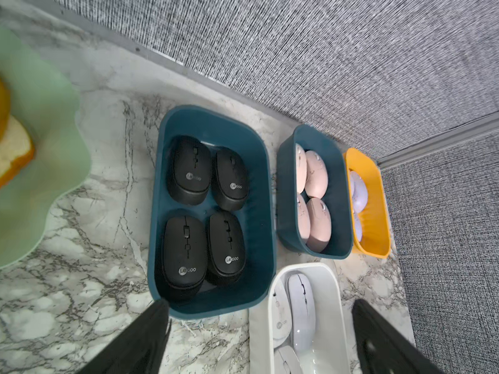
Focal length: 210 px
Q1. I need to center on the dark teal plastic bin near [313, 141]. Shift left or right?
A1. I'm going with right.

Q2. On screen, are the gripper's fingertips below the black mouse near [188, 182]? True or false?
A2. True.

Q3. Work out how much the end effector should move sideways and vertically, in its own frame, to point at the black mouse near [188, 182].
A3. Move 3.6 inches left and 1.2 inches down.

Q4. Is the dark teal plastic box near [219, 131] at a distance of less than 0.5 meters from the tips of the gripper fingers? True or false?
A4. true

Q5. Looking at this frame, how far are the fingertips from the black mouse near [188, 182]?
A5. 8.5 inches.

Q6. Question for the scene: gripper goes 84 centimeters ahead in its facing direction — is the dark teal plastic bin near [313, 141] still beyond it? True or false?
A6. false

